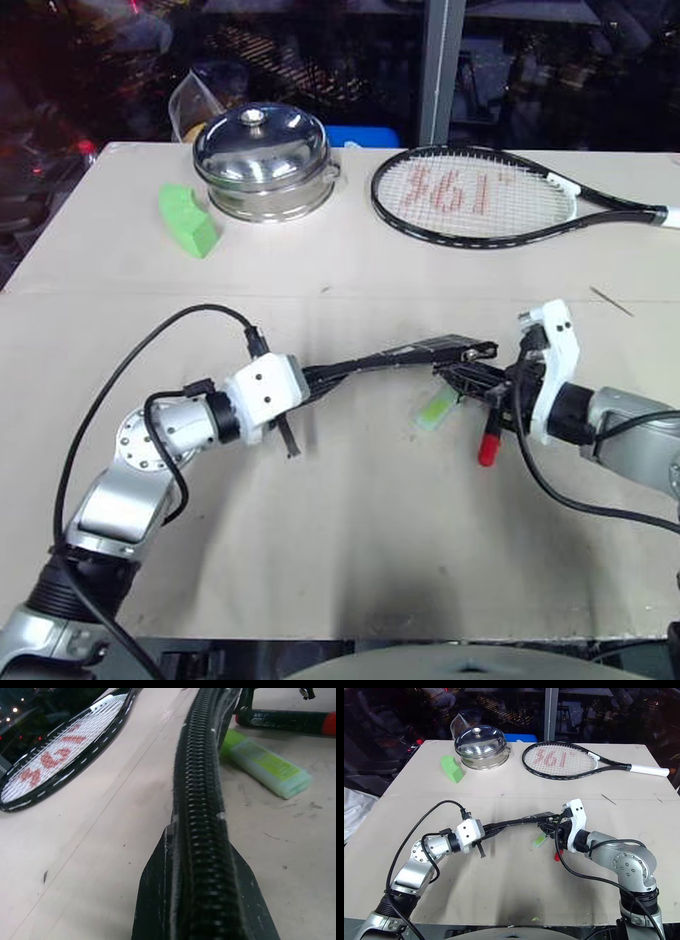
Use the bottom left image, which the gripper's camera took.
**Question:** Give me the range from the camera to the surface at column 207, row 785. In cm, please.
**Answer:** Approx. 6.0 centimetres.

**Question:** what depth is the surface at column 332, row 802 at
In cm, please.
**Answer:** Approx. 14.2 centimetres.

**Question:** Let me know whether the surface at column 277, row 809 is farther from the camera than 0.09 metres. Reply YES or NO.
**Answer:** YES.

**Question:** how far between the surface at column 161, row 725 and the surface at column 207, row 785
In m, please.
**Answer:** Approx. 0.306 metres.

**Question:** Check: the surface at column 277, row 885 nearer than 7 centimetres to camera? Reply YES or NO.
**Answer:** NO.

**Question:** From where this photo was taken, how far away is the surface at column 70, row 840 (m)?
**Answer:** Approx. 0.241 metres.

